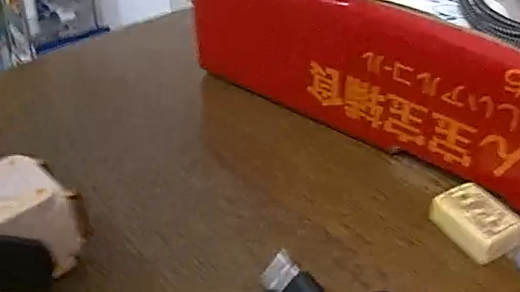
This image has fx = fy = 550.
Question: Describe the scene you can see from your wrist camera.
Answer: I'm looking at a brown wooden-looking tabletop with a long red box, printed with upside-down orange Japanese characters, lying across the back. A small pale yellow block sits near the box on the right, and a pale object is partly in view on the left. Some dark objects poke in along the bottom edge, and there is blurry clutter in the background.

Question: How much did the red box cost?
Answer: Can't tell from the photo.

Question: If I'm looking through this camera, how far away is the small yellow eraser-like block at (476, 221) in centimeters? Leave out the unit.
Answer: 19.7

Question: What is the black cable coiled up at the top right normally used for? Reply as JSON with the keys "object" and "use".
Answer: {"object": "black cable", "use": "carrying power or signals between devices"}

